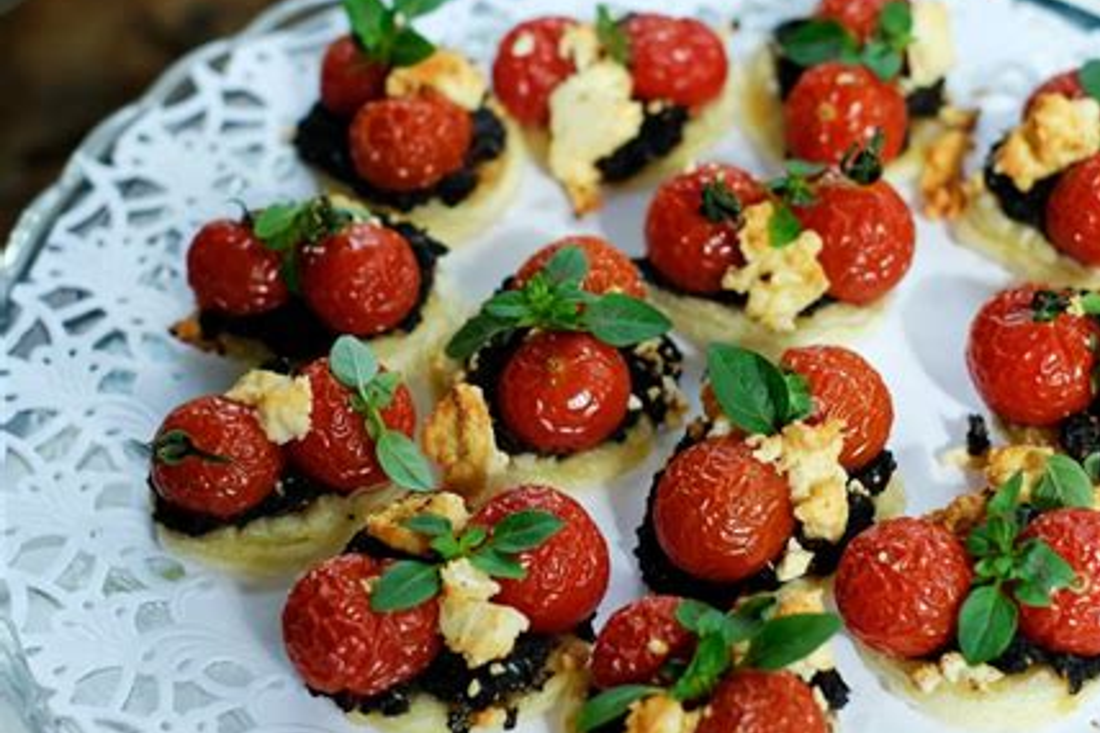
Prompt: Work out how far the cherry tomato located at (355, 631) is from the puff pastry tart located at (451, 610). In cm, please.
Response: 1.7 cm

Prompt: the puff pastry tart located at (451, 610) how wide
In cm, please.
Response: 5.4 cm

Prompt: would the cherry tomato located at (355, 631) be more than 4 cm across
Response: No

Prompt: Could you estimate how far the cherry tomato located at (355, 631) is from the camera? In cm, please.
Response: 56.4 cm

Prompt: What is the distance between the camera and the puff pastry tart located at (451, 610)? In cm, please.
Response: 57.0 cm

